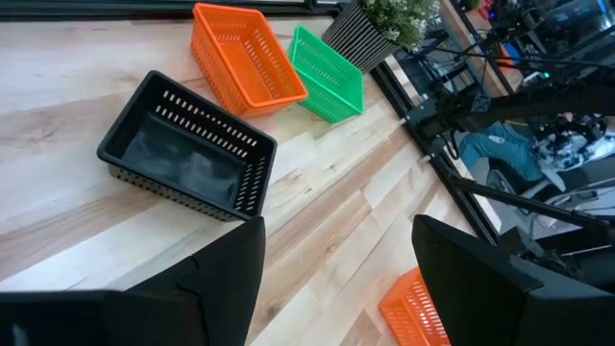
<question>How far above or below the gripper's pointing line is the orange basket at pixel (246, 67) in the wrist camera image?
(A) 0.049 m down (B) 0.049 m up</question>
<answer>(B)</answer>
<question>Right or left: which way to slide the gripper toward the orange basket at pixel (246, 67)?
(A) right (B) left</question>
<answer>(B)</answer>
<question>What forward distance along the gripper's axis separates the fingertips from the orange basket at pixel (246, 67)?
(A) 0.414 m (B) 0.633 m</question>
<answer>(A)</answer>
